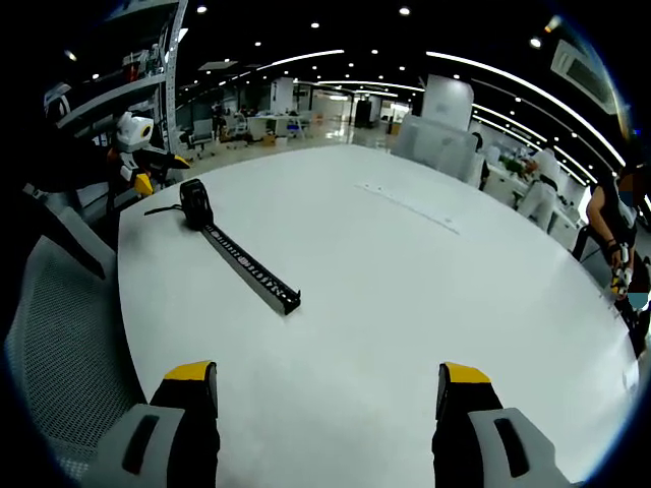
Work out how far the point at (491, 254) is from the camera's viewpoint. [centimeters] About 36.7 centimeters.
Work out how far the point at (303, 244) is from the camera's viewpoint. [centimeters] About 33.1 centimeters.
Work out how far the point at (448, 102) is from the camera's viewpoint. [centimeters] About 308.5 centimeters.
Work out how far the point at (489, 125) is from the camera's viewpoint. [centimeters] About 356.1 centimeters.
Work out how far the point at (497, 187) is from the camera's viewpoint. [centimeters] About 174.5 centimeters.
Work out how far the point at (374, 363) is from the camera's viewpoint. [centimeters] About 19.8 centimeters.
